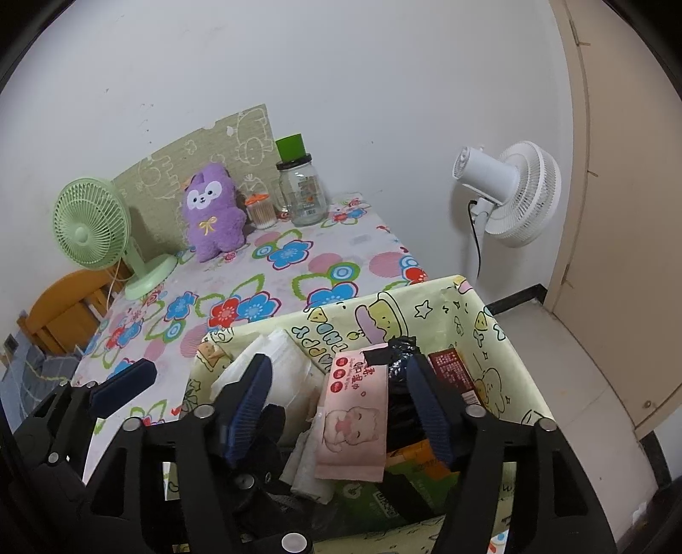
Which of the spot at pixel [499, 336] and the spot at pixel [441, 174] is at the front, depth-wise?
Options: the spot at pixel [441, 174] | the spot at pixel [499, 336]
the spot at pixel [499, 336]
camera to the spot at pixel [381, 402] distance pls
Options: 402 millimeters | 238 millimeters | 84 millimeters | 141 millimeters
141 millimeters
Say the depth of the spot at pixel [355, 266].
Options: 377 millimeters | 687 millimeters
377 millimeters
